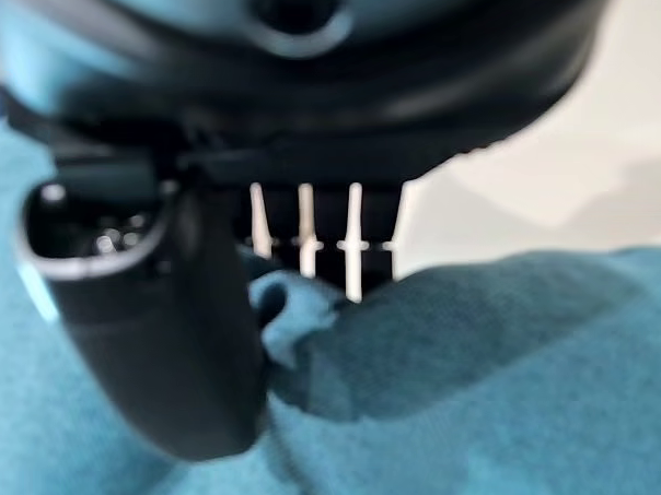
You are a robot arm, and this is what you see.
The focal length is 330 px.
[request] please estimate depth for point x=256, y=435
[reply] around 3.4 inches
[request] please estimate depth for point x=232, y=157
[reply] around 2.4 inches
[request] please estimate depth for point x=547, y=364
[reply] around 3.6 inches
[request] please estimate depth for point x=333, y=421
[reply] around 3.6 inches
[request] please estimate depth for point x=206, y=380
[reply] around 2.7 inches
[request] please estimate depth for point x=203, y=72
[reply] around 1.9 inches
